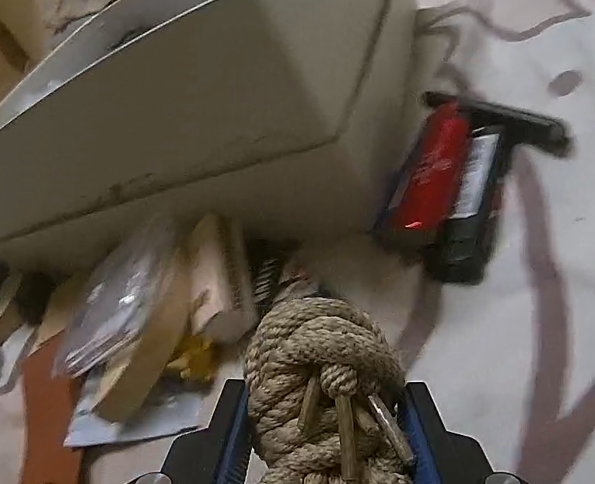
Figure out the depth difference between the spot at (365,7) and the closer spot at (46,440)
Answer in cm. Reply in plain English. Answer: Close to 3.6 cm.
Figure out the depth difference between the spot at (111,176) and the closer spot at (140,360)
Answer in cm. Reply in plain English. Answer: Close to 4.5 cm.
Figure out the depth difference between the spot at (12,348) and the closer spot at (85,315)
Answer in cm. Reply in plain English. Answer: Close to 7.0 cm.
